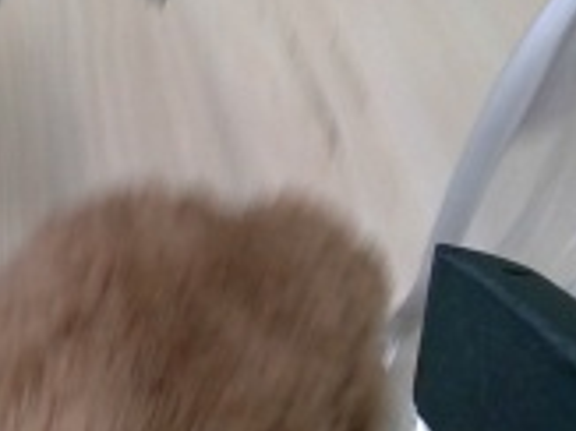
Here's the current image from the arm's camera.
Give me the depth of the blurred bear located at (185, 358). It's roughly 22.3 cm from the lens.
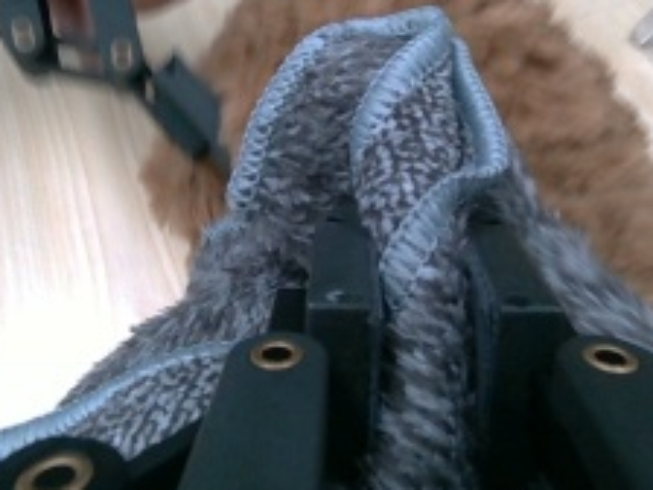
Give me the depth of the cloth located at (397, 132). It's roughly 10.7 cm from the lens.
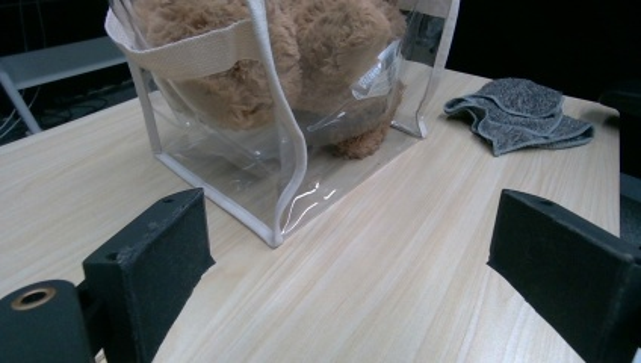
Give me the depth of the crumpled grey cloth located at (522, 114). It's roughly 41.9 cm from the lens.
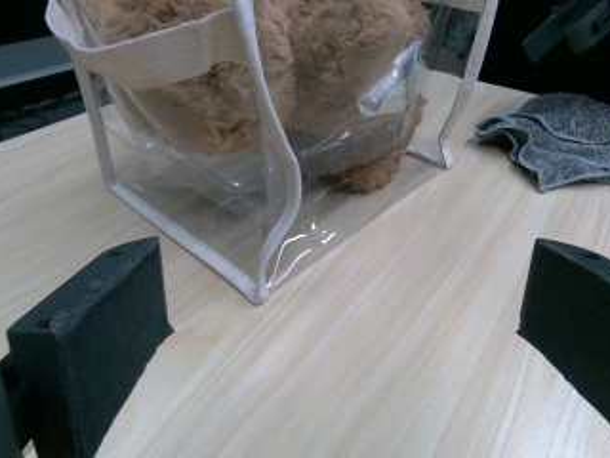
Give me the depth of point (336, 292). It's roughly 28.0 cm from the lens.
